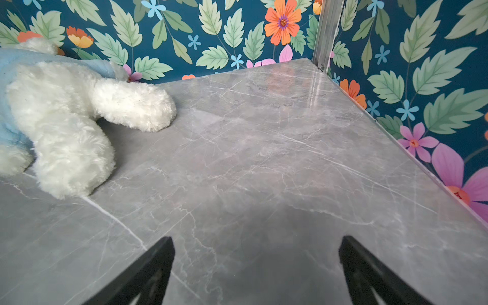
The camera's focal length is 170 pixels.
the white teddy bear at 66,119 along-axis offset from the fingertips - 13.1cm
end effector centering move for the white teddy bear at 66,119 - 22.1cm to the left / 2.7cm up
